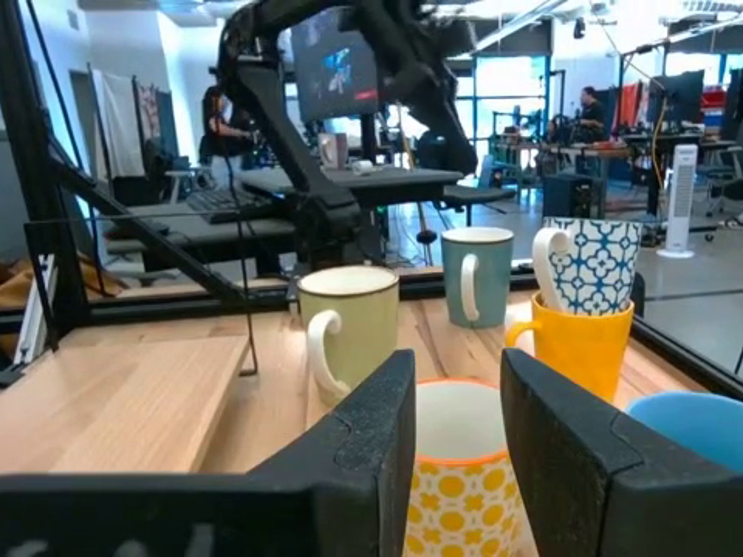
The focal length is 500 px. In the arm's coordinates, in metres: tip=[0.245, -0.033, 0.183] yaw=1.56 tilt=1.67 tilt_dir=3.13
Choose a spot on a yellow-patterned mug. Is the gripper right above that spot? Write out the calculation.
Yellow-patterned mug: at (458, 464)
Where the gripper would land: below the image
Offset right in the image ≈ 0.007 m
Offset up in the image ≈ 0.101 m
Image right, in the arm's axes = (cos(yaw), sin(yaw)) = (cos(1.56), sin(1.56)) = (0.011, 1.000)
Image up, in the arm's axes = (-sin(yaw), cos(yaw)) = (-1.000, 0.011)
Move = offset right · image right + offset up · image up = 0.007 · (0.011, 1.000) + 0.101 · (-1.000, 0.011) = (-0.101, 0.008) m
Goal = tip + move = (0.245, -0.033) + (-0.101, 0.008) = (0.144, -0.025) m
Length of the move = √((-0.101)² + 0.008²) = 0.101 m
Lined up (within 0.02 m)? 0.101 ≥ 0.02, so no
